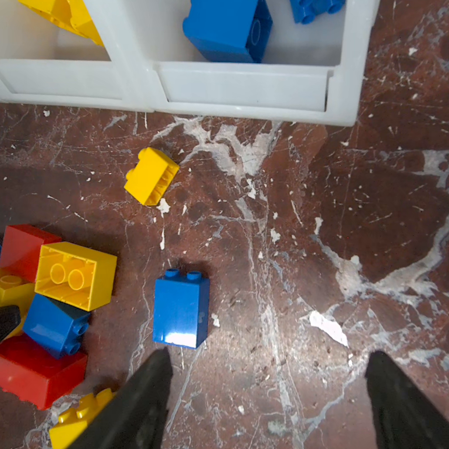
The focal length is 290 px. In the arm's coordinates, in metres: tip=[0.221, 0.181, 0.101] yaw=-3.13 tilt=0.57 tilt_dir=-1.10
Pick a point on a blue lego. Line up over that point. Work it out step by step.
Blue lego: at (227, 25)
Going straight down, the gripper lands at: (303, 286)
Gap right in the image ≈ -0.034 m
Gap up in the image ≈ 0.139 m
Image right, in the arm's axes = (cos(yaw), sin(yaw)) = (cos(-3.13), sin(-3.13)) = (-1.000, -0.012)
Image up, in the arm's axes = (-sin(yaw), cos(yaw)) = (0.012, -1.000)
Move = gap right · image right + gap up · image up = -0.034 · (-1.000, -0.012) + 0.139 · (0.012, -1.000) = (0.036, -0.139) m
Target = tip + move = (0.221, 0.181) + (0.036, -0.139) = (0.257, 0.042) m
Length of the move = √(0.036² + (-0.139)²) = 0.144 m
Lined up already (within 0.02 m)? 0.144 ≥ 0.02, so no
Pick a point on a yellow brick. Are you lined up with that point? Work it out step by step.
Yellow brick: at (151, 176)
Going straight down, the gripper lands at: (303, 286)
Gap right in the image ≈ -0.097 m
Gap up in the image ≈ 0.066 m
Image right, in the arm's axes = (cos(yaw), sin(yaw)) = (cos(-3.13), sin(-3.13)) = (-1.000, -0.012)
Image up, in the arm's axes = (-sin(yaw), cos(yaw)) = (0.012, -1.000)
Move = gap right · image right + gap up · image up = -0.097 · (-1.000, -0.012) + 0.066 · (0.012, -1.000) = (0.098, -0.065) m
Target = tip + move = (0.221, 0.181) + (0.098, -0.065) = (0.319, 0.116) m
Length of the move = √(0.098² + (-0.065)²) = 0.118 m
Lined up (within 0.02 m)? 0.118 ≥ 0.02, so no
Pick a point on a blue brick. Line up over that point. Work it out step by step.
Blue brick: at (56, 325)
Going straight down, the gripper lands at: (303, 286)
Gap right in the image ≈ -0.176 m
Gap up in the image ≈ -0.033 m
Image right, in the arm's axes = (cos(yaw), sin(yaw)) = (cos(-3.13), sin(-3.13)) = (-1.000, -0.012)
Image up, in the arm's axes = (-sin(yaw), cos(yaw)) = (0.012, -1.000)
Move = gap right · image right + gap up · image up = -0.176 · (-1.000, -0.012) + (-0.033) · (0.012, -1.000) = (0.176, 0.035) m
Target = tip + move = (0.221, 0.181) + (0.176, 0.035) = (0.397, 0.216) m
Length of the move = √(0.176² + 0.035²) = 0.179 m
Lined up already (within 0.02 m)? 0.179 ≥ 0.02, so no
